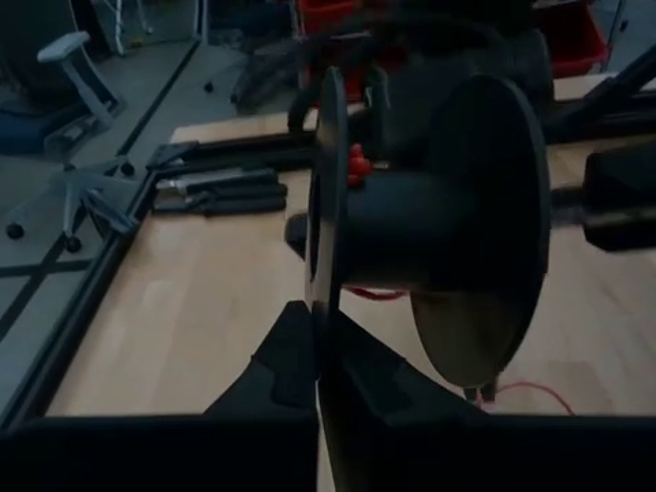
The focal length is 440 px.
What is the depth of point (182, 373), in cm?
34.0
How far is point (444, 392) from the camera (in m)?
0.06
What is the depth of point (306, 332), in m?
0.09
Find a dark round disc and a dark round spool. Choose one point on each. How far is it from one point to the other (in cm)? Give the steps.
Dark round disc: at (474, 305), depth ≈ 10.7 cm
Dark round spool: at (435, 233), depth ≈ 10.8 cm
Gap in the image plane ≈ 2.0 cm
Depth gap = 10.8 - 10.7 = 0.1 cm
Total distance = √(gap in the image plane² + depth gap²) = √(2.0² + 0.1²) = 2.0 cm
